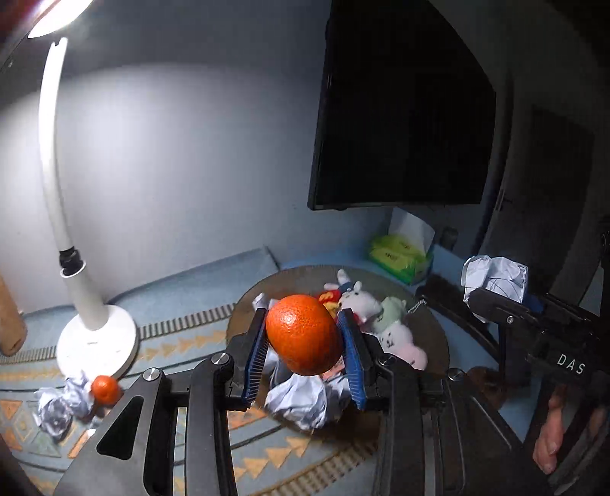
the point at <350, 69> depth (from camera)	26cm
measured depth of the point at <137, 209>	29cm
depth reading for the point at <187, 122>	27cm
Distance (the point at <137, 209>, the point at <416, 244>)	57cm
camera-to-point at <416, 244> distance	50cm
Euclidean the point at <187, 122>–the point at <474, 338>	62cm
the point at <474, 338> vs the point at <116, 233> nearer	The point at <116, 233>
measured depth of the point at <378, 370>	7cm
